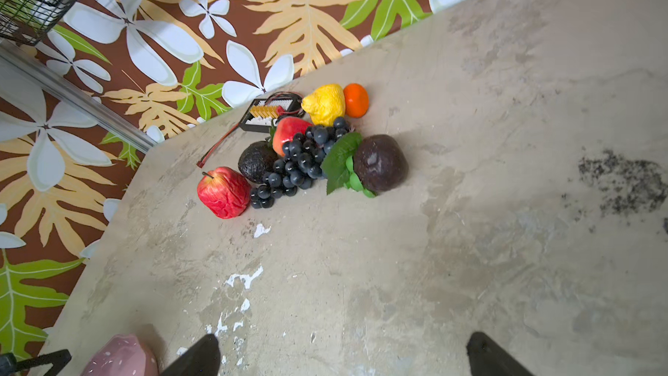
> Q: lateral offset of the yellow lemon at (323, 103) from the end effector's fingertips. [mm]
24 millimeters to the left
> Q: lateral offset of the red apple at (222, 187) from the end effector's fingertips. [mm]
172 millimeters to the left
> Q: lateral offset of the avocado at (257, 160) from the end effector's fingertips. [mm]
124 millimeters to the left
> Approach-axis distance from fingertips to the red apple at (222, 187), please. [mm]
267 millimeters
> If the end effector travels 100 millimeters straight along where it's pointed, does it stop short of the yellow lemon at (323, 103)? (yes/no)
Yes
> How far should I advance the hand so its fingertips are level with the avocado at (257, 160)? [mm]
290 millimeters
